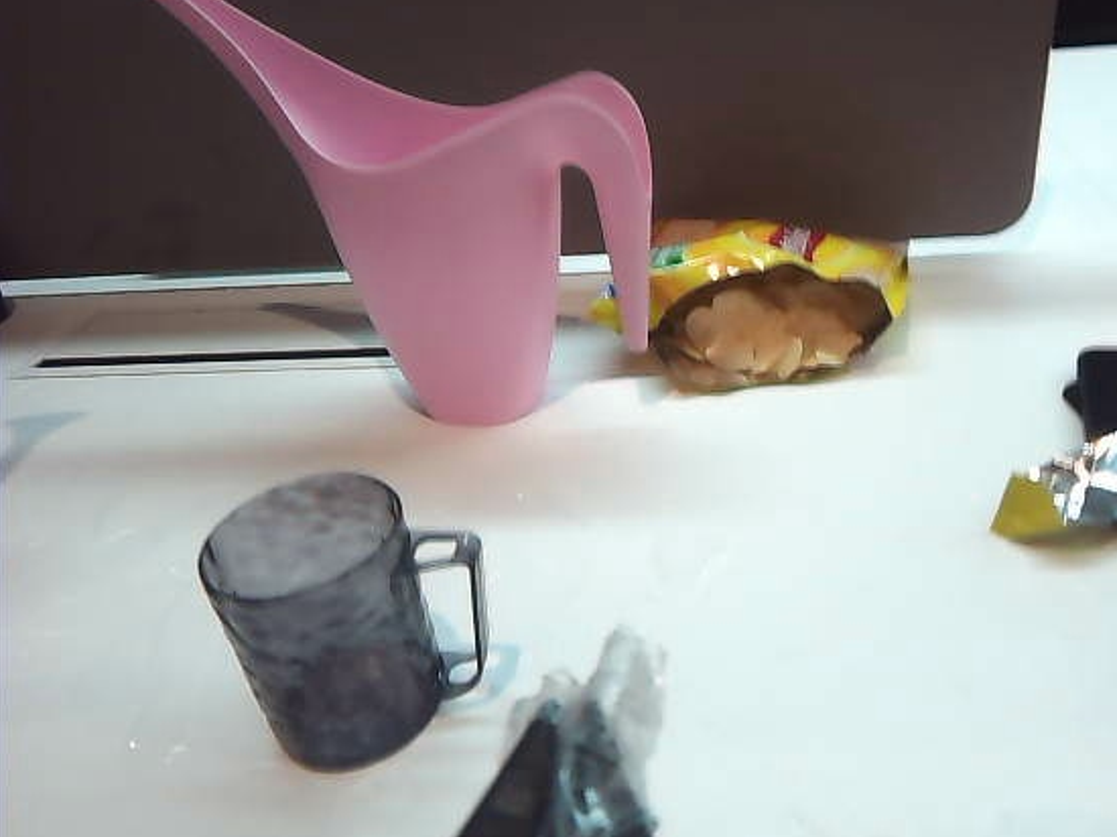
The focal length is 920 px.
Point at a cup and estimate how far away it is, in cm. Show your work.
Location: (309, 571)
Opposite edges: (301, 479), (419, 729)
Span in the image = √((419 - 301)² + (729 - 479)²) = 276 px
Physical span ≈ 11.6 cm
Distance = focal length × physical span / span in the image = 920 × 11.6 / 276 = 38.7 cm
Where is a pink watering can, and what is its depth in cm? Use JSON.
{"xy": [435, 196], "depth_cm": 50.1}
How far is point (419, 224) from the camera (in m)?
0.513
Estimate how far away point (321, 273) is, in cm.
83.7
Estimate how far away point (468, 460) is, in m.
0.574
